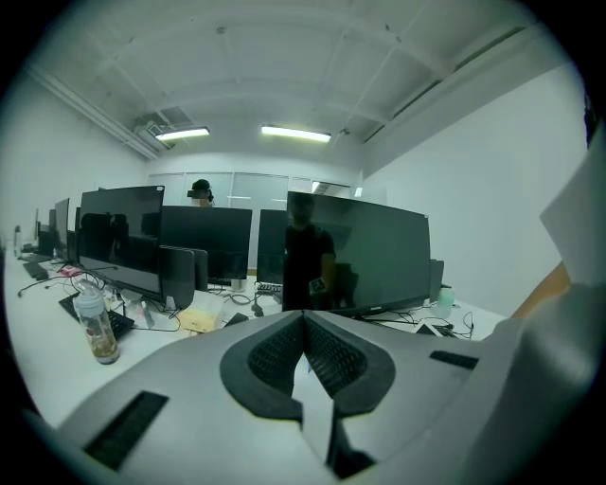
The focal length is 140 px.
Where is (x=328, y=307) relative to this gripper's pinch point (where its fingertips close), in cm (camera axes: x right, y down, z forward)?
(6.6, 14.6, 29.4)

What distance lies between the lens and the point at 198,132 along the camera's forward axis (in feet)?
6.384

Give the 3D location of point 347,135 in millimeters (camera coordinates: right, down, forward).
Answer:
(1141, -2752, 3195)

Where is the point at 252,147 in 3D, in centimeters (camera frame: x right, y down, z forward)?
(-117.6, -215.9, 287.2)

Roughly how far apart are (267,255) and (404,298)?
2.126 ft

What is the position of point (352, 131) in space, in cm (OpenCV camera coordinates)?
(124.1, -276.8, 300.6)

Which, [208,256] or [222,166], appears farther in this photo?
[222,166]

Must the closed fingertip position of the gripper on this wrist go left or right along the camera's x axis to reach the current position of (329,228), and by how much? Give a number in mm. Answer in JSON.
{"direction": "right", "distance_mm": 69}

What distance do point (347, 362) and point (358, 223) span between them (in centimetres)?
43.7

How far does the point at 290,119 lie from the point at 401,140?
236.1 centimetres

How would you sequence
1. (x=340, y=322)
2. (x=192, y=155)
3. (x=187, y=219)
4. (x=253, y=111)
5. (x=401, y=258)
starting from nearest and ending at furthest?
(x=340, y=322), (x=401, y=258), (x=187, y=219), (x=253, y=111), (x=192, y=155)

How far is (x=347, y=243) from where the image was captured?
1.430 feet

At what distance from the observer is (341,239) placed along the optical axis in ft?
1.421

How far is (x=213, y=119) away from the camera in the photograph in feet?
8.137

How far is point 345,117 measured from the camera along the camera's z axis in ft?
8.148

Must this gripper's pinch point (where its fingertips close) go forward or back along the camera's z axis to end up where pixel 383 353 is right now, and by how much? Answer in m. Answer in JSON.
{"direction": "back", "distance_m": 0.061}

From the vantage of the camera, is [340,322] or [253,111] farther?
[253,111]

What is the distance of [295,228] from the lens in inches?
16.11

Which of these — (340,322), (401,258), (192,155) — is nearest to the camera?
(340,322)

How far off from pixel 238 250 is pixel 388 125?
12.281 feet

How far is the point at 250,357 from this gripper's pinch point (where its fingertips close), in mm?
65

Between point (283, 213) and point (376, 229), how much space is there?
459 mm

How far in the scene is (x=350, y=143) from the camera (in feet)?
10.590

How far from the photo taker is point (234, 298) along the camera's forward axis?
67.1 centimetres

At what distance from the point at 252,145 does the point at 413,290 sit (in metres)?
3.759

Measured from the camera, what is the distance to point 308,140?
3.060 meters

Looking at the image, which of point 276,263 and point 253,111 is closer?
point 276,263
